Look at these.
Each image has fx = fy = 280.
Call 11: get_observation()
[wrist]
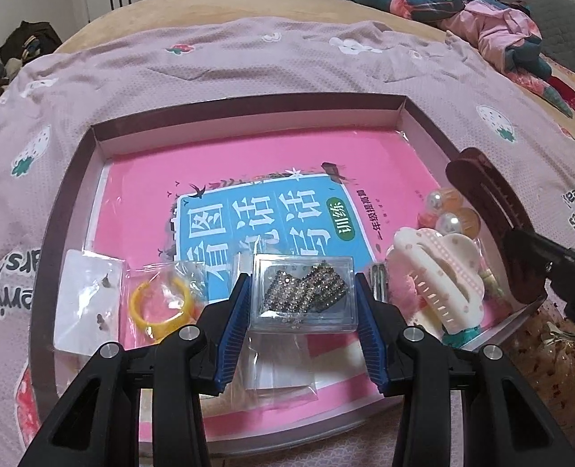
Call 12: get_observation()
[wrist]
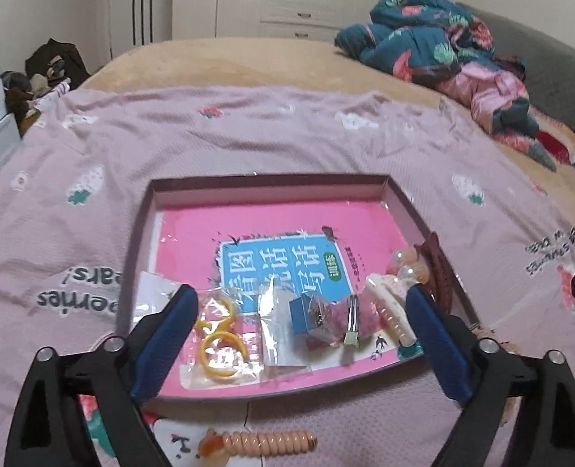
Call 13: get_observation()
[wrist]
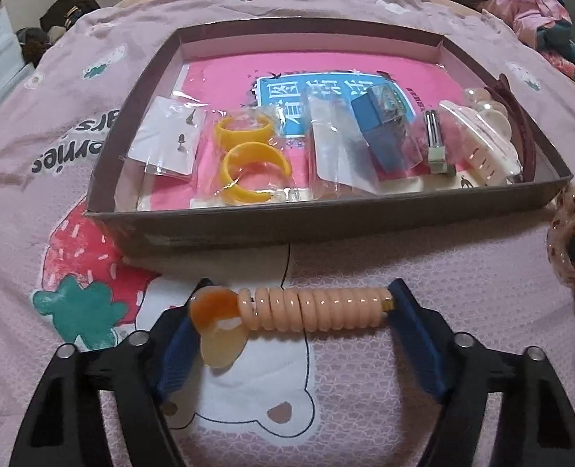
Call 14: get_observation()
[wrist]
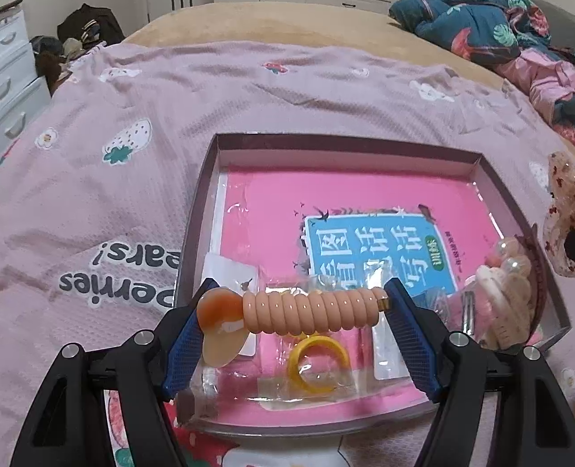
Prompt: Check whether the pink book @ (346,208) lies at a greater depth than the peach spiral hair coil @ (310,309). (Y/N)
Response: Y

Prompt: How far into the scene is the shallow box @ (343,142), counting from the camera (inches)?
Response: 9.7 inches.

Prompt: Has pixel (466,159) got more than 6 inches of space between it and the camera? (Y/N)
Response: Y

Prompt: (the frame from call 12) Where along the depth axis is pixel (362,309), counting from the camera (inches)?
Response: It's roughly 8.3 inches from the lens.

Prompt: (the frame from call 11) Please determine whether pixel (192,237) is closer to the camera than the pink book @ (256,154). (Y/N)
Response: Y

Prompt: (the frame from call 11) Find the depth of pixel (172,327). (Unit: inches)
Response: I'd estimate 4.9 inches.

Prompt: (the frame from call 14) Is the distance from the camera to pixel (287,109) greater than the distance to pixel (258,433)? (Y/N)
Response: Y

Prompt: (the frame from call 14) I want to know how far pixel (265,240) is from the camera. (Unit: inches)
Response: Looks like 8.4 inches.

